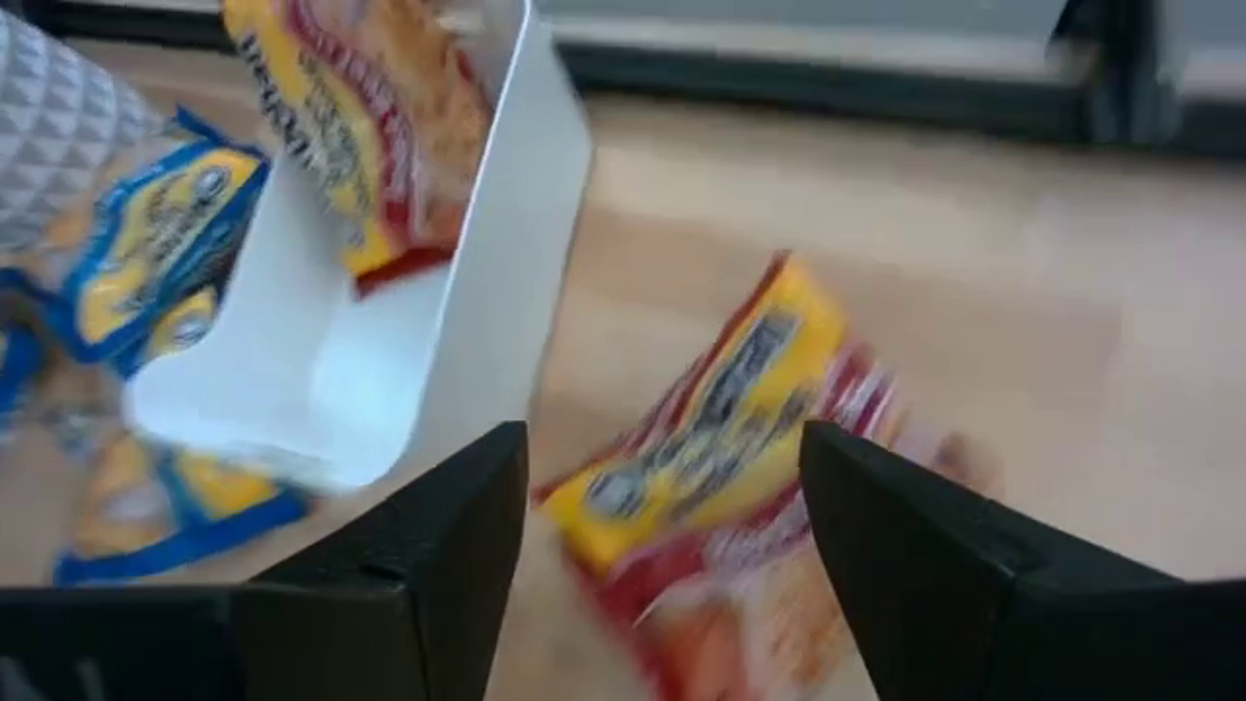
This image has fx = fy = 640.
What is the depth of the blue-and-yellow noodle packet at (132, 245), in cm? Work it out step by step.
Actual size ≈ 14.2 cm
Edges: (47, 314), (251, 149)
Size in the image = √((251 − 47)² + (314 − 149)²) = 262 px
Depth = focal length × actual size ÷ size in the image = 640 × 14.2 ÷ 262 = 34.7 cm
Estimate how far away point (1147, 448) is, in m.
0.194
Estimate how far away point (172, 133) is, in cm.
38.0
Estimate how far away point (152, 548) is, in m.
0.291
